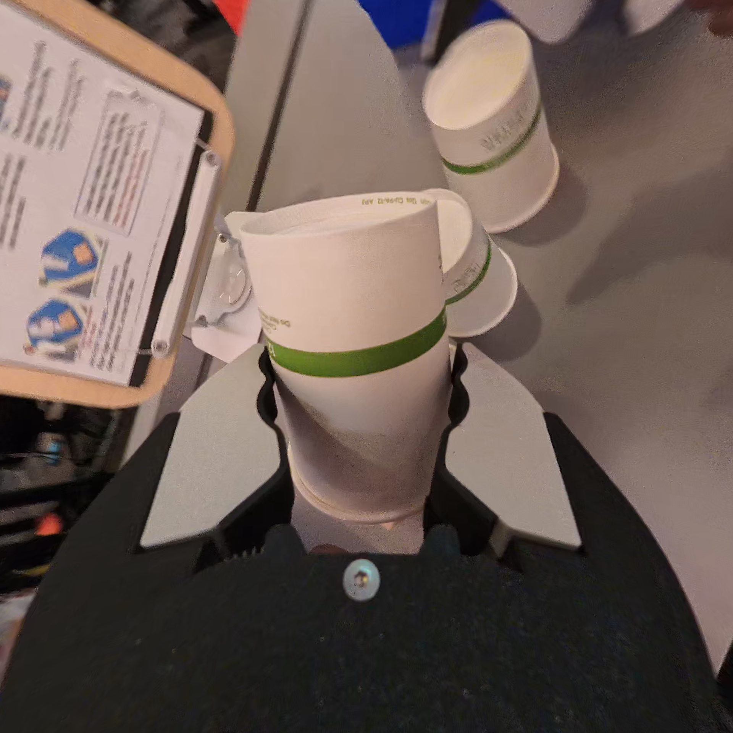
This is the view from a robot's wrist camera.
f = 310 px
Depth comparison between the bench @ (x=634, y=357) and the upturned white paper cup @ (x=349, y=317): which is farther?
The bench.
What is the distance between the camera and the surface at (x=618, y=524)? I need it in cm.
6.1 centimeters.
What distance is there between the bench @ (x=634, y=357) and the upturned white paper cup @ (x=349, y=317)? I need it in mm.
240 millimeters.
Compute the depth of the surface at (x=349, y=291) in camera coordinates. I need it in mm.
80 millimeters.
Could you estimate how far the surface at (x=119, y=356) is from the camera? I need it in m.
0.304 meters.
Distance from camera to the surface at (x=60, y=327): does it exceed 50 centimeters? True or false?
False.
